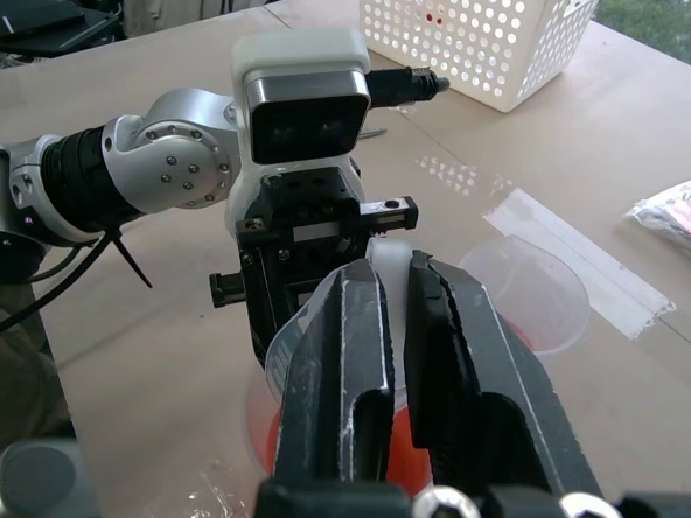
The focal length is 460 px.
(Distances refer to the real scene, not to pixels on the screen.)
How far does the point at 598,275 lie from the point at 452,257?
0.11 meters

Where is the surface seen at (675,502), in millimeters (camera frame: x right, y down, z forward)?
(35, 26, 50)

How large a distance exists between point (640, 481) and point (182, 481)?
0.25 m

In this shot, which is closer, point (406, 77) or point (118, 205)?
point (406, 77)

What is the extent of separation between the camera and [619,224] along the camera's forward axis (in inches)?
14.83

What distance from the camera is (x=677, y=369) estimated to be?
296 mm

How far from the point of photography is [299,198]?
18.3cm

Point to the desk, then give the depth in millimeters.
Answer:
[628,162], 421 millimeters

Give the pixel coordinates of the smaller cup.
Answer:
(529, 291)

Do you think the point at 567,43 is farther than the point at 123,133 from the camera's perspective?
Yes

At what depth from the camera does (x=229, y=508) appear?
0.25 m

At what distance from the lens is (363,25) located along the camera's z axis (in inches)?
21.55

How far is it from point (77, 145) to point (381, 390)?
0.25m

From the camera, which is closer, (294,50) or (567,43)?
(294,50)

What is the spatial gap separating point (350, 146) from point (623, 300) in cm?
26.2

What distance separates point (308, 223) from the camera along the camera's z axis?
0.18m

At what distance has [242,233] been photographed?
0.18 meters

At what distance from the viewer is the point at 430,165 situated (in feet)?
1.39

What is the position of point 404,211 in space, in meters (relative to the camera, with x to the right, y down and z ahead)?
(0.025, -0.020, 0.196)
